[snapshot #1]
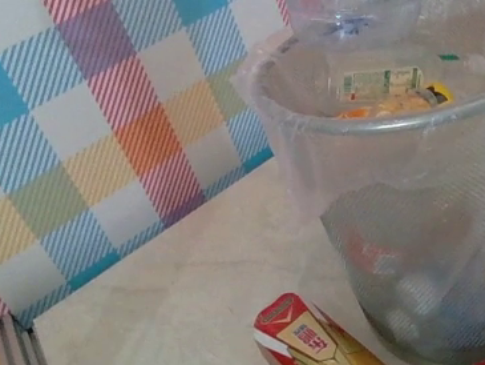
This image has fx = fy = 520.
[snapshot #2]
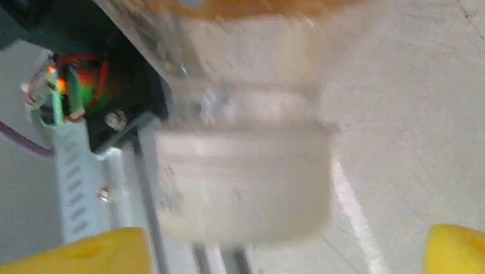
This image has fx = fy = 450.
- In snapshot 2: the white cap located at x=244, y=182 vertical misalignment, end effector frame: Up by 30 mm.
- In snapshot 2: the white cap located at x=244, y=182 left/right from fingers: Left by 6 mm.
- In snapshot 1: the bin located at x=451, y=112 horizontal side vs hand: Right.
